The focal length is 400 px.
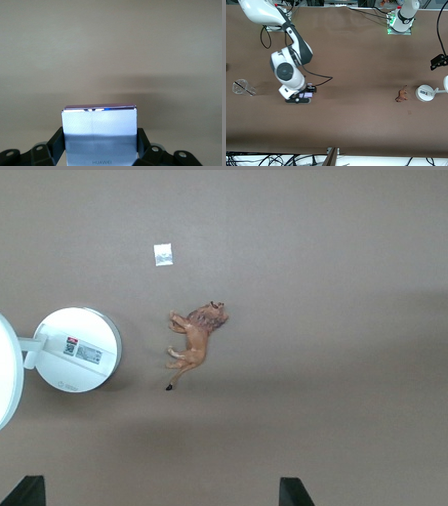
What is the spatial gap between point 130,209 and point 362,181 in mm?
326

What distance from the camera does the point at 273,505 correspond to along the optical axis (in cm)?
60.7

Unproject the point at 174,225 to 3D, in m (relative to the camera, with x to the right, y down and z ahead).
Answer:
(-0.070, -0.158, 0.554)

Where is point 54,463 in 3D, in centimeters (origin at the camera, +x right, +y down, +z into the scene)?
(-25.3, 18.8, 57.2)

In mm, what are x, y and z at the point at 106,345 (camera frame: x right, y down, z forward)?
(-161, 11, 531)

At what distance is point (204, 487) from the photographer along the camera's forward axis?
59.5cm

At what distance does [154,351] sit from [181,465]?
0.575 ft

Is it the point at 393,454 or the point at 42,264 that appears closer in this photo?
the point at 42,264

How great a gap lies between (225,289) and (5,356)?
32.7 cm

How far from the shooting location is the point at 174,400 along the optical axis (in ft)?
1.897

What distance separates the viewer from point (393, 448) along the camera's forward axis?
0.614 m

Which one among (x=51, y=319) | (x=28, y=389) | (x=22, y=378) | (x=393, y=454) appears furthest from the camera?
(x=393, y=454)

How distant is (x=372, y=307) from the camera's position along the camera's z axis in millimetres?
589

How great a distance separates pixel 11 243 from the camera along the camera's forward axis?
536 mm

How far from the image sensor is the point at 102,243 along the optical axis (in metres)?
0.547

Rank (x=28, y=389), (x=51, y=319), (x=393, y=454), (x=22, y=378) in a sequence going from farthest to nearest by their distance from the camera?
(x=393, y=454) → (x=28, y=389) → (x=51, y=319) → (x=22, y=378)

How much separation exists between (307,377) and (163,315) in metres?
0.227

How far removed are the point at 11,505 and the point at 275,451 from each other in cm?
51.3

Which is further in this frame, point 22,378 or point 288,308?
point 288,308

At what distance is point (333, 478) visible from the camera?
0.610 m

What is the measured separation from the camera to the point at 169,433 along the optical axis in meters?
0.582

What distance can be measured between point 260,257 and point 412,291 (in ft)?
0.735

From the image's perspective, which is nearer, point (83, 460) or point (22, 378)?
point (22, 378)
